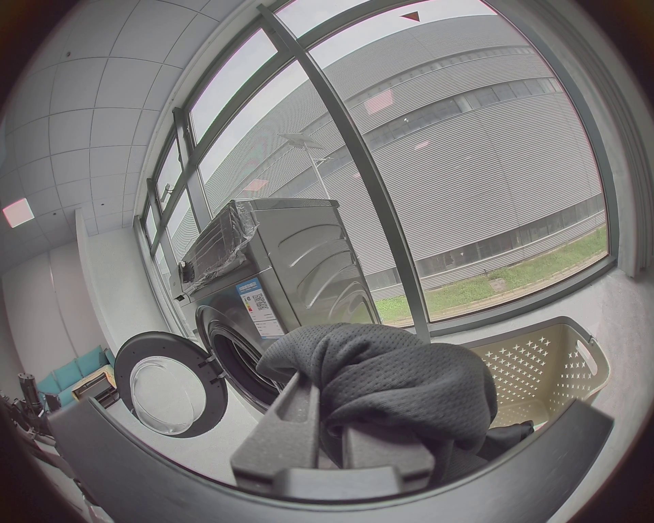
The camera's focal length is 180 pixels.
- Tell me which of the spot at pixel 193,292 and the spot at pixel 166,271 is more distant from the lens.
= spot at pixel 166,271
- Compute the depth of the spot at pixel 405,209 in camera coordinates. (in centimetres)
= 82.0
- Depth order question: does the spot at pixel 214,138 come after the spot at pixel 306,231 going away from the camera? Yes or no?
= Yes
- Now find how far the spot at pixel 193,292 is from the spot at pixel 284,256. (in centimetres)
= 31.1
- Say the depth of the spot at pixel 329,303. (in centimetres)
= 37.2
- Range to the spot at pixel 284,256, in centimetres?
= 30.3
